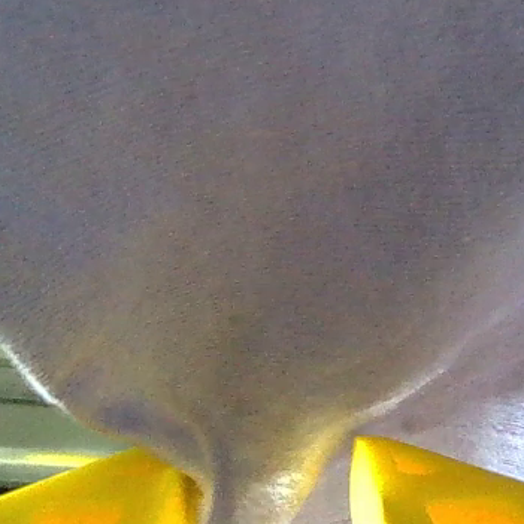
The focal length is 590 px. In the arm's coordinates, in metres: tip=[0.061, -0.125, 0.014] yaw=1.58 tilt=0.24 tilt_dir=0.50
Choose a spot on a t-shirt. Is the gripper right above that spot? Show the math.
T-shirt: at (245, 182)
Where the gripper would land: (272, 467)
Error right in the picture ≈ -0.003 m
Error up in the picture ≈ 0.051 m
Picture right, in the arm's axes = (cos(yaw), sin(yaw)) = (cos(1.58), sin(1.58)) = (-0.009, 1.000)
Picture up, in the arm's axes = (-sin(yaw), cos(yaw)) = (-1.000, -0.009)
Move = error right × picture right + error up × picture up = -0.003 × (-0.009, 1.000) + 0.051 × (-1.000, -0.009) = (-0.051, -0.003) m
New position = tip + move = (0.061, -0.125) + (-0.051, -0.003) = (0.010, -0.128) m
Distance to move = √((-0.051)² + (-0.003)²) = 0.051 m
Lined up (within 0.02 m)? 0.051 ≥ 0.02, so no
